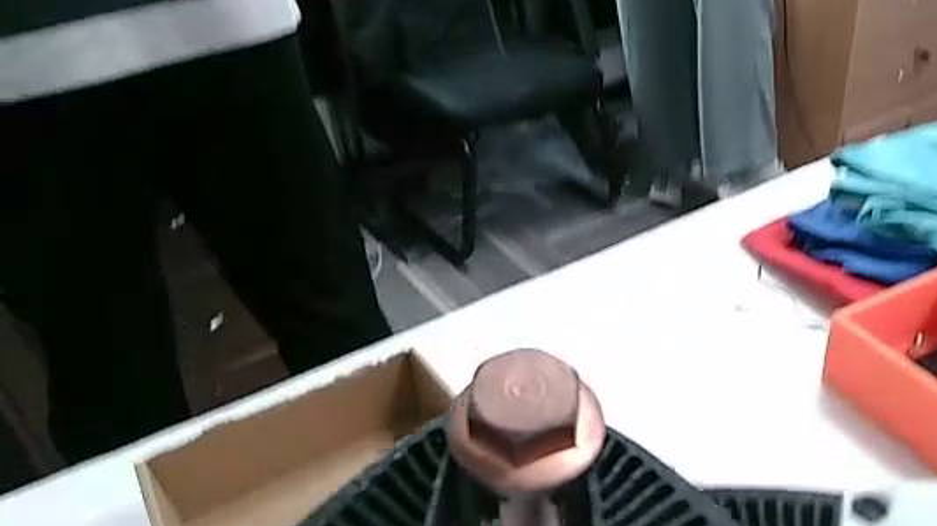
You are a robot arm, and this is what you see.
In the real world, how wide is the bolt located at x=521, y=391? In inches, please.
0.6 in.
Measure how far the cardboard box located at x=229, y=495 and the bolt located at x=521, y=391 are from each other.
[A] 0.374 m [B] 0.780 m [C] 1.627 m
[A] 0.374 m
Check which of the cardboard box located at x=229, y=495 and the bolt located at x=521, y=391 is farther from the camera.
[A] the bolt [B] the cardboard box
[B] the cardboard box
